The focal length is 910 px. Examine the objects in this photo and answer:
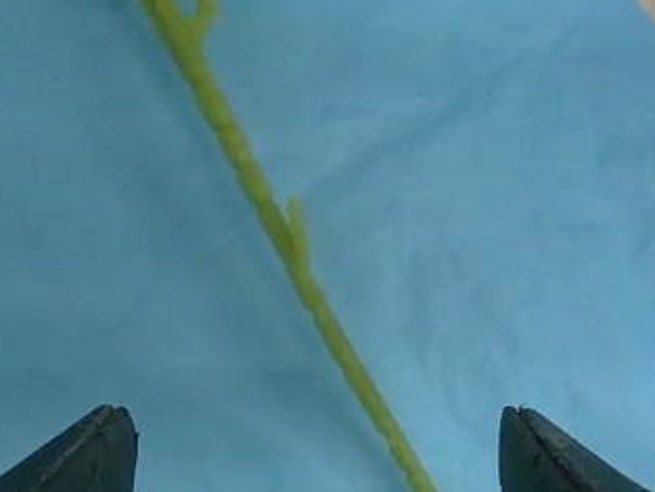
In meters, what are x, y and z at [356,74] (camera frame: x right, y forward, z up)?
(0.007, 0.217, 0.040)

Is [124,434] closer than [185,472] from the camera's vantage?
Yes

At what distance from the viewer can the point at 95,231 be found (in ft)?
0.657

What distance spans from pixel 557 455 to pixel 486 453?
0.299ft

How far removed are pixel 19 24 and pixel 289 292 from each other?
0.279 ft

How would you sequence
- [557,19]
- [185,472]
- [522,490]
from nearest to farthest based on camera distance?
1. [522,490]
2. [185,472]
3. [557,19]

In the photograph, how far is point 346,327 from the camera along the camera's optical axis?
0.676 feet

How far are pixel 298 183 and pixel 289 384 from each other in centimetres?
4.6

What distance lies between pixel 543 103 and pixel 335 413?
90mm

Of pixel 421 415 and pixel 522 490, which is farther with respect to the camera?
pixel 421 415

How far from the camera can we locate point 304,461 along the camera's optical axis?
19.9 cm

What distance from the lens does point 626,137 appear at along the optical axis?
0.738ft

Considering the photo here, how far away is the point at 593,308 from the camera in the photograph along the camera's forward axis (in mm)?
216

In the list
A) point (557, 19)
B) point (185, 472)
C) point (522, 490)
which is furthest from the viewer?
point (557, 19)

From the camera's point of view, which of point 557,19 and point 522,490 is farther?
point 557,19

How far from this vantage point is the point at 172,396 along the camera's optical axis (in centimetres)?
19.7

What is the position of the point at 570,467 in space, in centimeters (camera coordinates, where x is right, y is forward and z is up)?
(3.1, 11.2, -2.8)

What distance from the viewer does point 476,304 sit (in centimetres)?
21.2

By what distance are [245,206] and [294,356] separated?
1.41 inches

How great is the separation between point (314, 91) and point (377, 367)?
0.066 meters

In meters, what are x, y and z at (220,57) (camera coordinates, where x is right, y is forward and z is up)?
(-0.025, 0.212, 0.043)

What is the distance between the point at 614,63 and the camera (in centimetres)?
22.8

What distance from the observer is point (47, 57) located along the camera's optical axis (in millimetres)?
205
